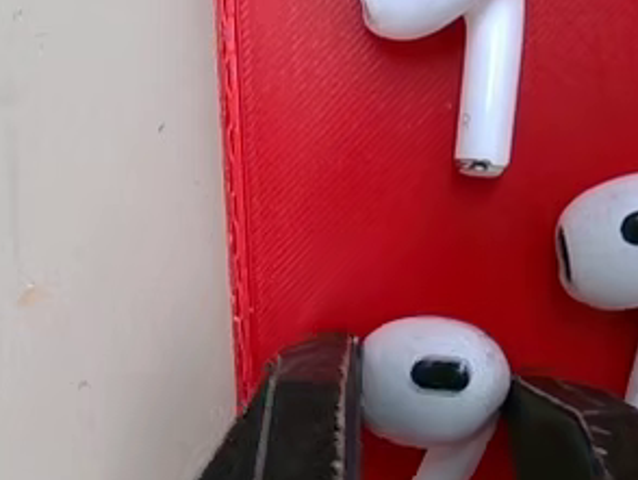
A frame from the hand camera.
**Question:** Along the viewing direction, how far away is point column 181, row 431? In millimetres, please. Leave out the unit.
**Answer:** 107

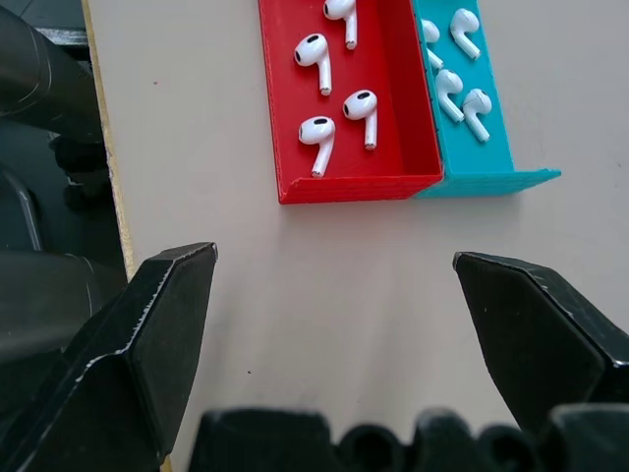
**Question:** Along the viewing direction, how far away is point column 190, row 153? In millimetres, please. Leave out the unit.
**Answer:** 185

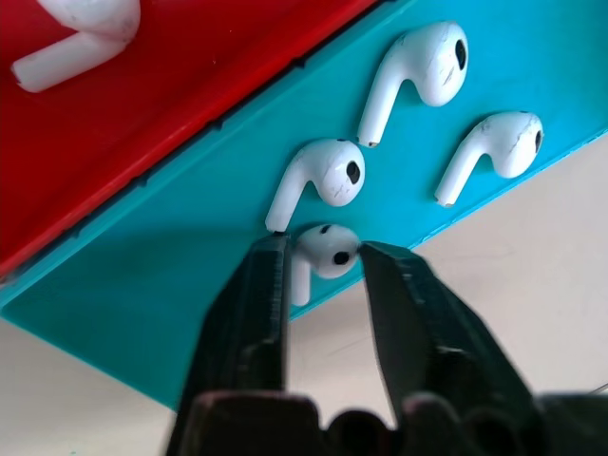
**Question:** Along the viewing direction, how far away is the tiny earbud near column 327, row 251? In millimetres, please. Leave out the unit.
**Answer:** 96

